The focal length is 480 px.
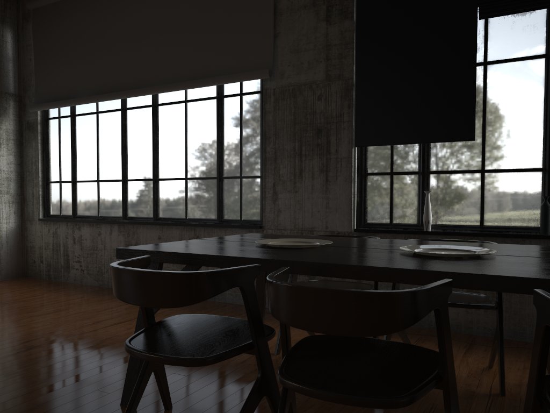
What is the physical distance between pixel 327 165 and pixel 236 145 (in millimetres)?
1327

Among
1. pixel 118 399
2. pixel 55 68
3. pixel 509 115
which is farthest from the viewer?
pixel 55 68

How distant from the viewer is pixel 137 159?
22.6 feet

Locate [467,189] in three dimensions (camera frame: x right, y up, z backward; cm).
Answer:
(191, 33, -472)

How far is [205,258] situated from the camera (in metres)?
2.67

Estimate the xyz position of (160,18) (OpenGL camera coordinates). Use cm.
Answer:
(-154, 273, -639)

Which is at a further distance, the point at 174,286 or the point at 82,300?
the point at 82,300

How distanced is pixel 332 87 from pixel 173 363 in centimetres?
390

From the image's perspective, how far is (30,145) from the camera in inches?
311

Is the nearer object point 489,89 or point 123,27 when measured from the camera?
point 489,89

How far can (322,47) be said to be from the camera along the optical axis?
5308 millimetres

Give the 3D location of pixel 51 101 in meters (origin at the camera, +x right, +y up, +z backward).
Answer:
(-3.53, 1.89, -7.52)

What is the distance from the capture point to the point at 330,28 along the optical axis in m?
5.26

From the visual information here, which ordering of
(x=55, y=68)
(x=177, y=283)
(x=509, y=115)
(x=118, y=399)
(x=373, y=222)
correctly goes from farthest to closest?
1. (x=55, y=68)
2. (x=373, y=222)
3. (x=509, y=115)
4. (x=118, y=399)
5. (x=177, y=283)

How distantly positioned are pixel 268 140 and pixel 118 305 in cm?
275

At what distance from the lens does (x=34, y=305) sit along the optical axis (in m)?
5.88

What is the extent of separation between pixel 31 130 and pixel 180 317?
643 cm

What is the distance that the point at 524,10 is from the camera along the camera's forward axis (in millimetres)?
4338

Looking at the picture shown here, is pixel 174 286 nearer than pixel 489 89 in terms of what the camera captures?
Yes

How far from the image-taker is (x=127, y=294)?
87.8 inches

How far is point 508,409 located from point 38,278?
24.1ft

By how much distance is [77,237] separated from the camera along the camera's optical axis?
24.3ft

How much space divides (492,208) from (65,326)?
4.46 meters
